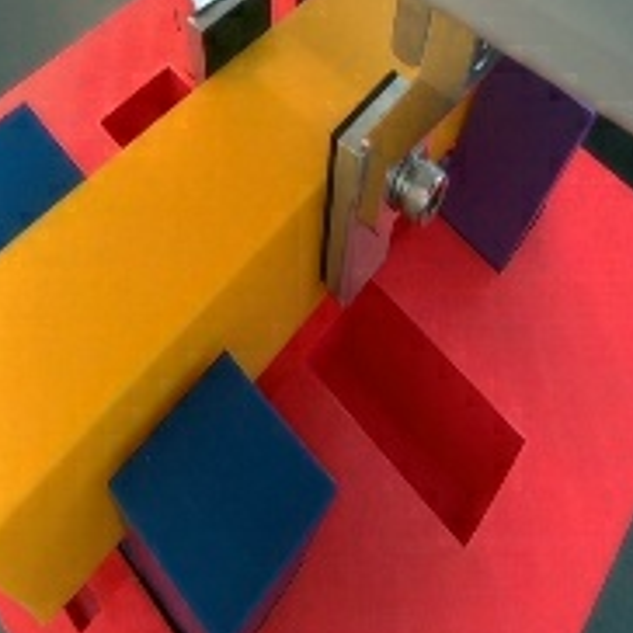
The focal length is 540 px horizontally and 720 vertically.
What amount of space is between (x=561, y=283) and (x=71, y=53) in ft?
0.635

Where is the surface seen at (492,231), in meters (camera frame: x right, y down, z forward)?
(0.058, -0.021, 0.187)

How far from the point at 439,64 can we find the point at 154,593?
111 millimetres

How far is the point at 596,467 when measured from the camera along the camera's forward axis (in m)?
0.171

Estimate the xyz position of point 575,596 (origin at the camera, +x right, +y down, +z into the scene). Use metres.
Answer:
(0.070, 0.058, 0.155)

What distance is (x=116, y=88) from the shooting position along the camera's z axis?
0.201 m

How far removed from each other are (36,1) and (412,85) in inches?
10.55

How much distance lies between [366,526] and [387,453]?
2.31 inches

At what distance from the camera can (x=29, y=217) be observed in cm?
11.1

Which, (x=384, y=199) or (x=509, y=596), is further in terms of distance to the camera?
(x=509, y=596)

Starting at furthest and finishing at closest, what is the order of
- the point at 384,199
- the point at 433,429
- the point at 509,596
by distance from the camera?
the point at 433,429, the point at 509,596, the point at 384,199

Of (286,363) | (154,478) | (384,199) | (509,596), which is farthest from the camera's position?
(286,363)

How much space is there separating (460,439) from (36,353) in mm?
146

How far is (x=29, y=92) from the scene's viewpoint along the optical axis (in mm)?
194

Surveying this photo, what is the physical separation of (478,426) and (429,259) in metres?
0.045

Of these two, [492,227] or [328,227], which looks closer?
[328,227]

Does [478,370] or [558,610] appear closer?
[558,610]

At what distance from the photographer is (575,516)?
0.164m

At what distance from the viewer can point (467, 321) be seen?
0.605 feet

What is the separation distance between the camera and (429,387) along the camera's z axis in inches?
7.56

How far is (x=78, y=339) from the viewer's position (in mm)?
91

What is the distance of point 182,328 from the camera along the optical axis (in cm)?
9.5

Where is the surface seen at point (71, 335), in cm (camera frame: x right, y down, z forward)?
(-4.3, 0.3, 9.1)
